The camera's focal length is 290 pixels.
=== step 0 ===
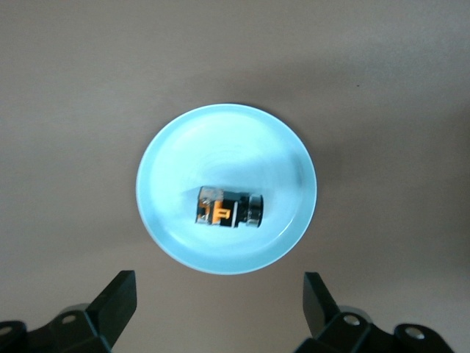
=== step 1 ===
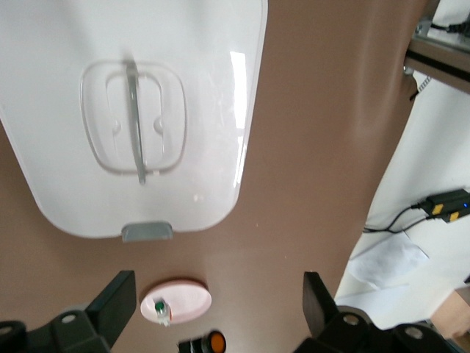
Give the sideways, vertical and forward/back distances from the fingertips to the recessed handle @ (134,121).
Looks like 9.2cm to the left, 10.9cm up and 12.6cm forward.
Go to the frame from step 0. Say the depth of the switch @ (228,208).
Approximately 27.7cm.
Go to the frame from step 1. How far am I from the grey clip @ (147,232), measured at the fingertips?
Approximately 23.3cm.
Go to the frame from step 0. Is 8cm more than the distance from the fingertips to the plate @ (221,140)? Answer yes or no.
No
